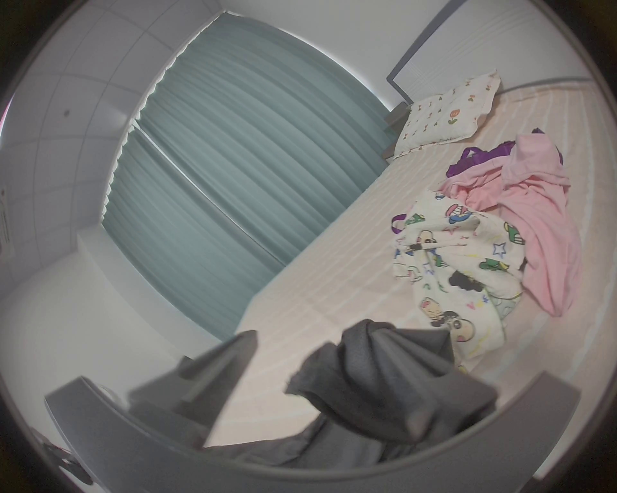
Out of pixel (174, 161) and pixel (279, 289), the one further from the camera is pixel (174, 161).
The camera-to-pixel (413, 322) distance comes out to 229 mm.
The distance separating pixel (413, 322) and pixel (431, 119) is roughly 926 mm.
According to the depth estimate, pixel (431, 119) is 567 mm from the camera.
